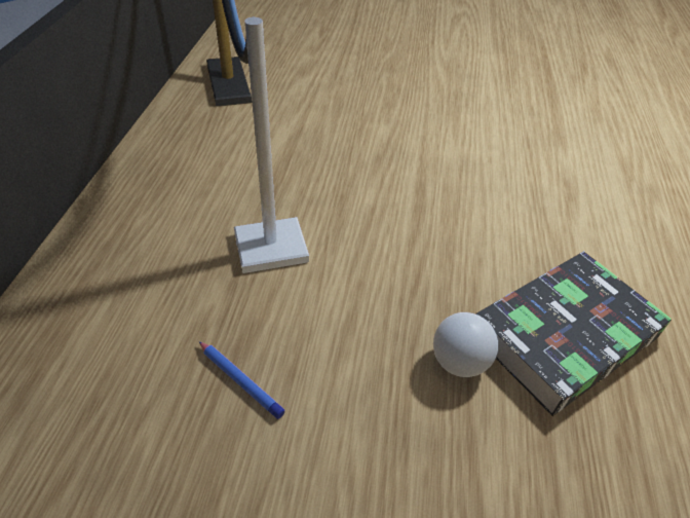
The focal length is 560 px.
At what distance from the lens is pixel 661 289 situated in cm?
65.0

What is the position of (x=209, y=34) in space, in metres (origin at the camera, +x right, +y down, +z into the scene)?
(-0.249, -0.413, 1.043)

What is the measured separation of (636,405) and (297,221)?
16.34 inches

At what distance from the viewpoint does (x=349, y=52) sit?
1018mm

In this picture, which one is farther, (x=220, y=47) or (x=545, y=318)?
(x=220, y=47)

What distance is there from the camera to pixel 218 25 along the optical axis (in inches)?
33.23

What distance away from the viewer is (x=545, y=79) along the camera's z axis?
3.227 feet

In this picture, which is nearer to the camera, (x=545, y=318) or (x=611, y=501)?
(x=611, y=501)

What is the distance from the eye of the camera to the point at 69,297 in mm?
608

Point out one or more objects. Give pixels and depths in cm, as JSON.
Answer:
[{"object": "ball", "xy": [465, 344], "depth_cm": 51.7}, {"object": "book", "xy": [571, 330], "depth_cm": 56.2}, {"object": "pen", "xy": [243, 380], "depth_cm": 53.4}]

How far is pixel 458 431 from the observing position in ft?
1.699

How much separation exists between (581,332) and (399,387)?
19.2cm

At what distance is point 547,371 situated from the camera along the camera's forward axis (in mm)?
528

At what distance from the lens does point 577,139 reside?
0.859 m

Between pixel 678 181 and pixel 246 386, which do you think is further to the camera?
pixel 678 181

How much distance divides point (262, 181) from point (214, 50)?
0.523m

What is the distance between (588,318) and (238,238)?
39.3 cm

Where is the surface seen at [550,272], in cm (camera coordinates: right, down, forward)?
(22.7, 1.5, 61.6)
